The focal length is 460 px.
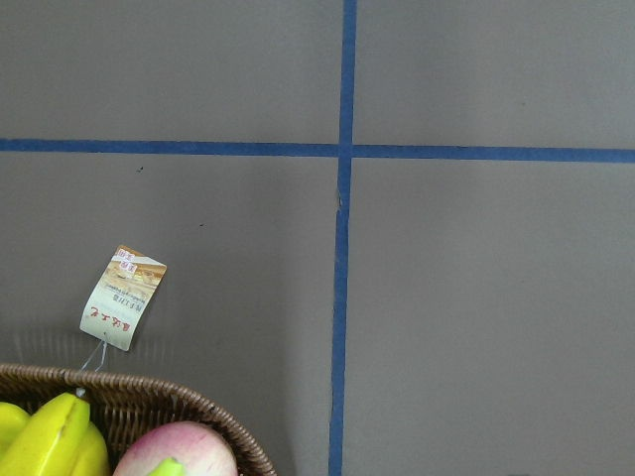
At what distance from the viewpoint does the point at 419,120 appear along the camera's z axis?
0.348 m

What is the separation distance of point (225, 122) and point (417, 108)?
0.483 feet

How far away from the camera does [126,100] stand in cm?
35.9

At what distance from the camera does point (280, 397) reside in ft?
1.146

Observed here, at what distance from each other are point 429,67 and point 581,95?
0.116m

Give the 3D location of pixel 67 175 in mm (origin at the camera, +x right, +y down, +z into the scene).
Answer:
(-197, -48, 361)

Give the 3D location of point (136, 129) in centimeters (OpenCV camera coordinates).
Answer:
(-14.3, -8.4, 35.9)

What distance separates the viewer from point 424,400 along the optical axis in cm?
34.5

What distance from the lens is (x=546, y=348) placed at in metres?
0.341

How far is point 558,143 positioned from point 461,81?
0.279ft

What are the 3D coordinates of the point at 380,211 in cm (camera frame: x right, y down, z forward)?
(4.7, -1.9, 34.8)

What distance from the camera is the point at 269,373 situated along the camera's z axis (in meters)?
0.350

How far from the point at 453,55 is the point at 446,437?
0.289m

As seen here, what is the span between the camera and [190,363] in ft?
1.157

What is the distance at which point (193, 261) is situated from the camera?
354 mm

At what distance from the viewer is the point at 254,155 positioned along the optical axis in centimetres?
35.4

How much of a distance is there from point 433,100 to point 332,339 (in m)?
0.197

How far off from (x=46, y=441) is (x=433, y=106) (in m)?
0.347
